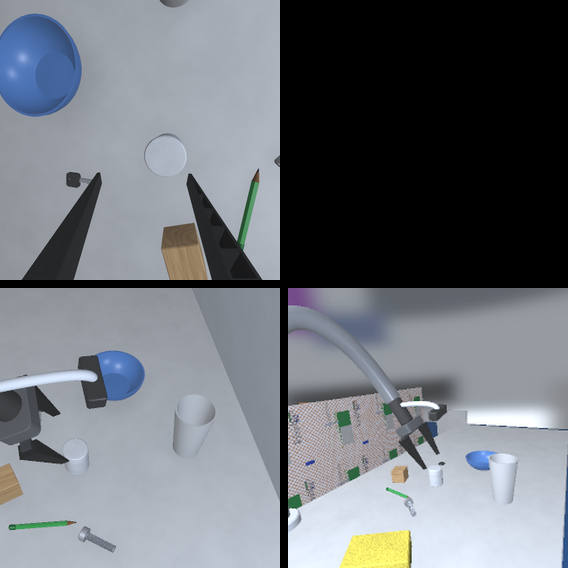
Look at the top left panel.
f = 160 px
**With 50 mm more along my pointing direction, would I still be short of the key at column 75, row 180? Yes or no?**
Yes.

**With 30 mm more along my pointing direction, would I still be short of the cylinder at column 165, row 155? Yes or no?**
No.

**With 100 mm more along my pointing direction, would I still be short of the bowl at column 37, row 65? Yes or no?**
Yes.

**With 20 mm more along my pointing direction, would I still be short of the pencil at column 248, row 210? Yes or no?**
No.

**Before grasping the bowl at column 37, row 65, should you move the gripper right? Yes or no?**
No.

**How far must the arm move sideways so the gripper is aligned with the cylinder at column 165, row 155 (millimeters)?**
Right by 21 mm.

